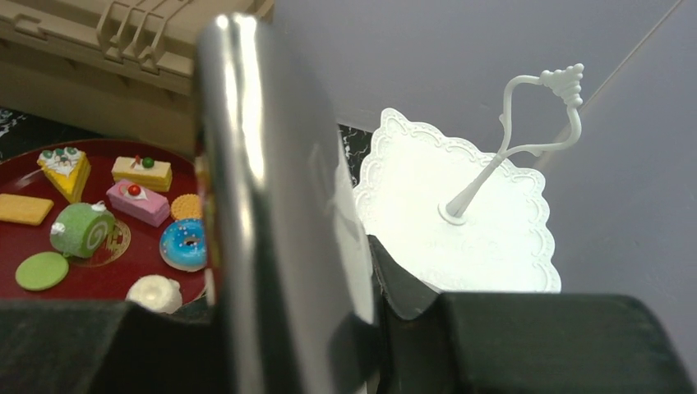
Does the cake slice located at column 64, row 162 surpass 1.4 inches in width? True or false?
True

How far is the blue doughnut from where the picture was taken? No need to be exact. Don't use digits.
Seventeen inches

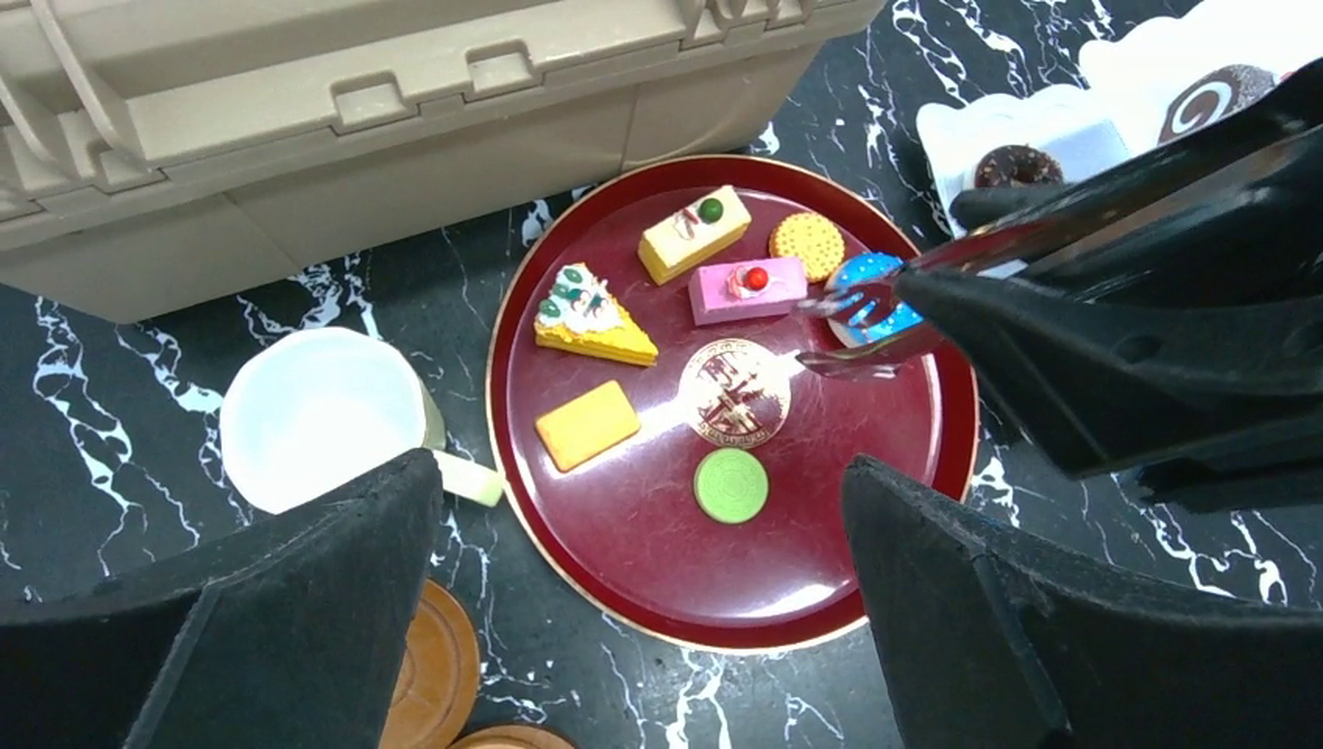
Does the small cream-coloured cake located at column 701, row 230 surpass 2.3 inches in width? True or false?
False

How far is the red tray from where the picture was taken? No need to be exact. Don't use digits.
Sixteen inches

